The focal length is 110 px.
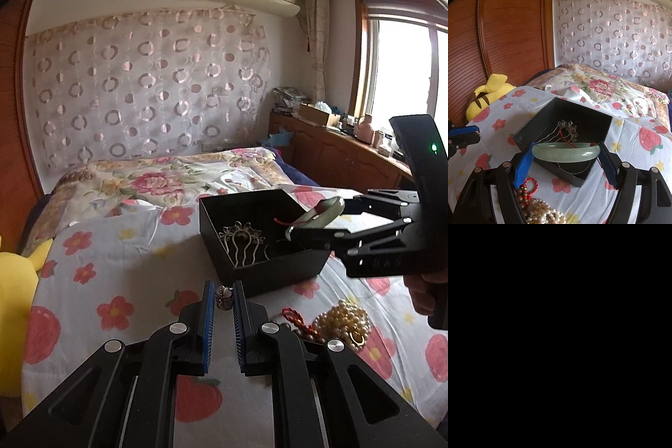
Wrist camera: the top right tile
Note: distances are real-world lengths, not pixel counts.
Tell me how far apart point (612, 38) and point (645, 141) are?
6.014 feet

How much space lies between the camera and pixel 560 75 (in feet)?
3.354

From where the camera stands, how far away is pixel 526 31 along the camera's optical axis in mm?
779

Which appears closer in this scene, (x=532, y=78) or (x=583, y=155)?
(x=583, y=155)

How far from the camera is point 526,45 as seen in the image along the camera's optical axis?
2.846ft

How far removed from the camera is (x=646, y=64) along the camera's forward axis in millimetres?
1222

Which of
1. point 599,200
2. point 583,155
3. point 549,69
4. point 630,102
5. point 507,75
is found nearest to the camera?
point 583,155

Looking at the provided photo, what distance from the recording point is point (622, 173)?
61 mm

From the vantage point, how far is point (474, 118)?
28.7 cm

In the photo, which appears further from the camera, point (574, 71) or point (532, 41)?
point (574, 71)

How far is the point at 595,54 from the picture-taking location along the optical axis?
5.481ft

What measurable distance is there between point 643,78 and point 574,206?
2.055 meters

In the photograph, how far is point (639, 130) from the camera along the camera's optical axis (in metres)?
0.214

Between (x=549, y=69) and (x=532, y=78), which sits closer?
(x=532, y=78)

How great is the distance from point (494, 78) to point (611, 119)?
0.628 metres

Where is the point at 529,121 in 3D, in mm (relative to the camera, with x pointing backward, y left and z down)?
(-185, 53, 17)

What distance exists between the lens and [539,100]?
33.2cm

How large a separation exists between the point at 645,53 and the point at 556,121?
1.906 metres

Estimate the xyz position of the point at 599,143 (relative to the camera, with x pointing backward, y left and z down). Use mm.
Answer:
(-103, -41, 33)

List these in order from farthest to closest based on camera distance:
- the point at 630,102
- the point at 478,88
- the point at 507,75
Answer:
the point at 507,75
the point at 630,102
the point at 478,88

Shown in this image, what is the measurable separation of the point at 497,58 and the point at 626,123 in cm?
92.2

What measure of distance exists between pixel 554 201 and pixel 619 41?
1.990 m

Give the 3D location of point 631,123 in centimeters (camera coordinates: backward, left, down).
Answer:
(-23.3, -18.3, 2.9)
